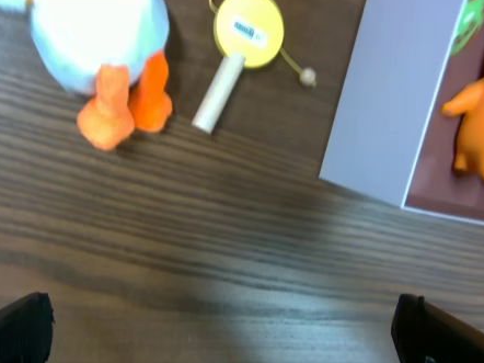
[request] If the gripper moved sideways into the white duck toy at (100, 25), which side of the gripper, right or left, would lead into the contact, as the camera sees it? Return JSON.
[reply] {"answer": "left"}
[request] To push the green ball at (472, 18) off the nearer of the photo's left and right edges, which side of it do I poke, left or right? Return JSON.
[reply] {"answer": "left"}
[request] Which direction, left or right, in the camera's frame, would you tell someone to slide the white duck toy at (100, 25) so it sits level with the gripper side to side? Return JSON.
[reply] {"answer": "right"}
